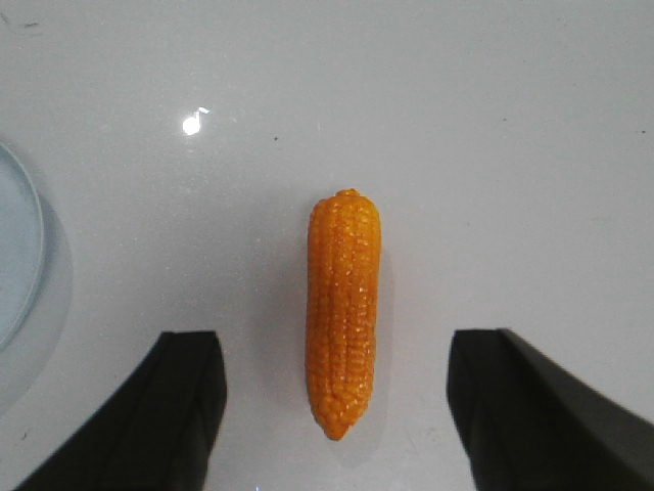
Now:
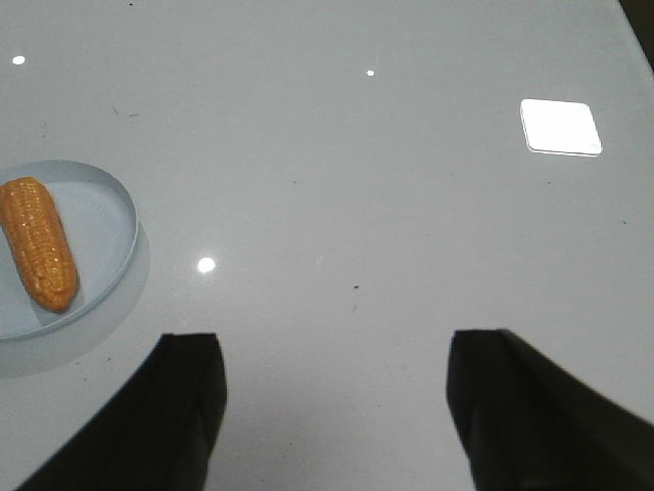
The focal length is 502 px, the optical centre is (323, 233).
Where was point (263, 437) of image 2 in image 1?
out of view
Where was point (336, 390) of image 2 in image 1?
[340, 466]
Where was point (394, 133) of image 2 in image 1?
[420, 49]
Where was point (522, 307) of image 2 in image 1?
[594, 332]
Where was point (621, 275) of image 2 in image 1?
out of view
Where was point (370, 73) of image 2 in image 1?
out of view
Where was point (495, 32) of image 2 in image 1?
out of view
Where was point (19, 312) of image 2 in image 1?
out of view
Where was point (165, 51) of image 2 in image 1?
out of view
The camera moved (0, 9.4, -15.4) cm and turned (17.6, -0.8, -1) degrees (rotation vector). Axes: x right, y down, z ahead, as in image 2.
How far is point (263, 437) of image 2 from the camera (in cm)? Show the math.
Match in image 1: out of view, so can't triangulate
Depth by eye: about 36.9 cm
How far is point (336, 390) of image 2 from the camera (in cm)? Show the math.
Match in image 1: (340, 466)
Lens distortion: small
Corrected for the turn = (340, 466) rotated by (-17.6, 0.8, 1) degrees = (345, 694)
Shift in y = 694 - 390 = 304 px
Pixels from centre = 694 - 233 = 461 px
Depth = (focal length * move down - pixels from centre * move ahead) / shift = (502 * 9.4 - 461 * (-15.4)) / 304 = (4718.8 - (-7099.4)) / 304 = 11818.2 / 304 = 38.9 cm
